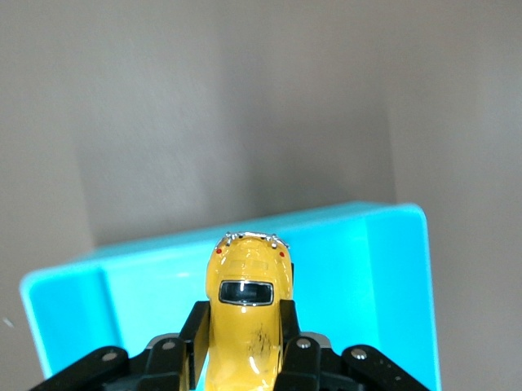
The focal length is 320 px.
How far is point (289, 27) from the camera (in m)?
0.33
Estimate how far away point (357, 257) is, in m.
0.36
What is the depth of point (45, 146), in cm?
30.8
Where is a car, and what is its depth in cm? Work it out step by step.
Location: (249, 302)
Opposite edges: (210, 311), (279, 311)
Size in pixels = 279 - 210 = 69 px
Physical size: about 3.3 cm
Depth = focal length * physical size / size in pixels = 320 * 3.3 / 69 = 15.3 cm
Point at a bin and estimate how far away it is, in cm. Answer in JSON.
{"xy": [391, 269], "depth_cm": 33.2}
